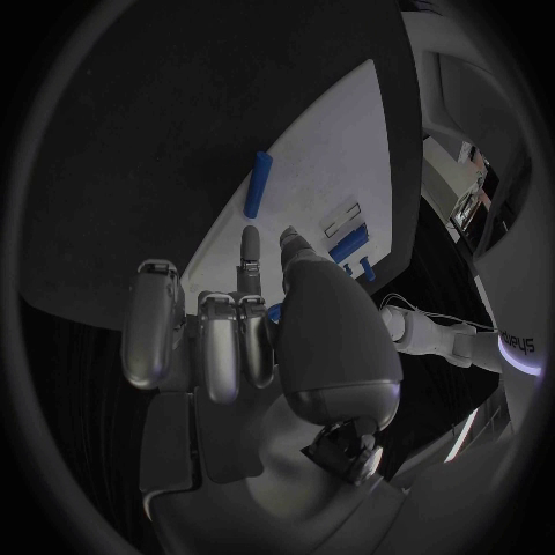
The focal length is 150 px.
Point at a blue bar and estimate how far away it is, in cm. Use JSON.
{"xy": [259, 184], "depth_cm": 12.6}
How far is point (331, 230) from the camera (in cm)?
20.0
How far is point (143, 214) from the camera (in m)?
0.122
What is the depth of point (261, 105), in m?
0.092
